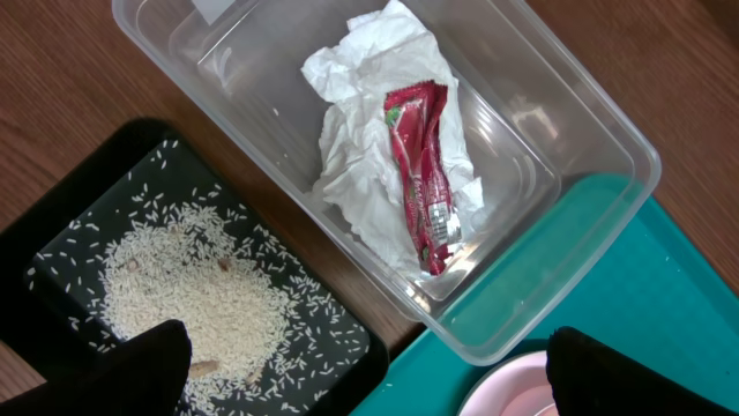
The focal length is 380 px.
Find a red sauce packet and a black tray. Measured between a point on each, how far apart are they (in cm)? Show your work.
Red sauce packet: pixel (413, 103), depth ≈ 27.3 cm
Black tray: pixel (109, 178), depth ≈ 29.8 cm
Gap across the image ≈ 24.7 cm
Depth gap = 29.8 - 27.3 = 2.5 cm
Straight-line distance = sqrt(gap across the image^2 + depth gap^2) = sqrt(24.7^2 + 2.5^2) = 24.8 cm
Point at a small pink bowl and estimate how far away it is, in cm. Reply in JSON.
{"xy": [512, 393], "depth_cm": 33.3}
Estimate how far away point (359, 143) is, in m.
0.275
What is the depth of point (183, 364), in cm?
9.3
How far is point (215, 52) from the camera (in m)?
0.307
